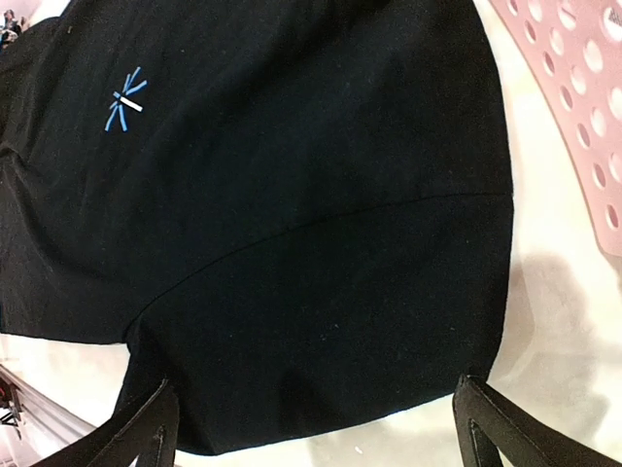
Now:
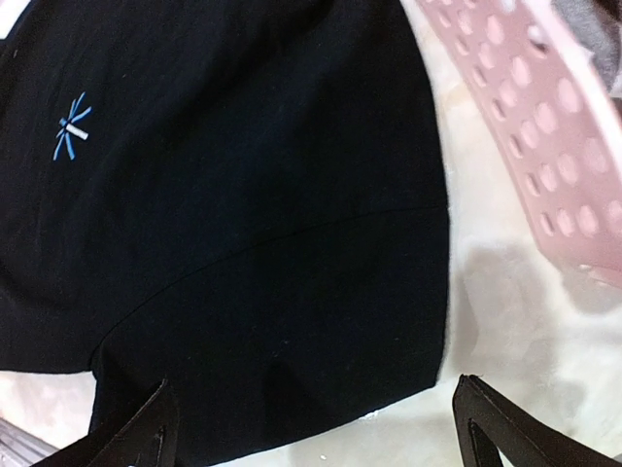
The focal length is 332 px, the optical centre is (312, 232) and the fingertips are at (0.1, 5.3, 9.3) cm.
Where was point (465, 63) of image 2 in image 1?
[532, 52]
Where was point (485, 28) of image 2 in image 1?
[557, 12]
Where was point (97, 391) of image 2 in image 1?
[130, 364]
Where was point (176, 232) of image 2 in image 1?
[230, 205]
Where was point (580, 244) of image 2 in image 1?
out of view
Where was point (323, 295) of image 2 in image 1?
[379, 278]
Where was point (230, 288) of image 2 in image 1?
[283, 265]
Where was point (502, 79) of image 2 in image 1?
[572, 65]
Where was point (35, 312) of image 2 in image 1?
[74, 282]
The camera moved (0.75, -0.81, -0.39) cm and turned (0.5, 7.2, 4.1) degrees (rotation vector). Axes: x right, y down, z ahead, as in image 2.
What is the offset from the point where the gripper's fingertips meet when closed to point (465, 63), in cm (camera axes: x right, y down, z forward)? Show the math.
In image 1: (532, 52)
Lens distortion: too large to triangulate
Estimated depth ≈ 11.2 cm
Right of the camera ≈ 6.1 cm
Down from the camera ≈ -6.8 cm
From the fingertips = (right, down, depth) − fingertips = (6.1, -6.8, 11.2) − (0.1, 5.3, 9.3) = (6.0, -12.1, 1.9) cm
Would the fingertips close on that exact spot? no
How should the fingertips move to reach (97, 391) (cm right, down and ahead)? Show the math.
In image 1: (130, 364)
Lens distortion: too large to triangulate
Estimated depth ≈ 16.6 cm
Right of the camera ≈ -13.9 cm
Down from the camera ≈ 10.3 cm
From the fingertips = (right, down, depth) − fingertips = (-13.9, 10.3, 16.6) − (0.1, 5.3, 9.3) = (-14.0, 5.0, 7.3) cm
Would the fingertips close on that exact spot? no
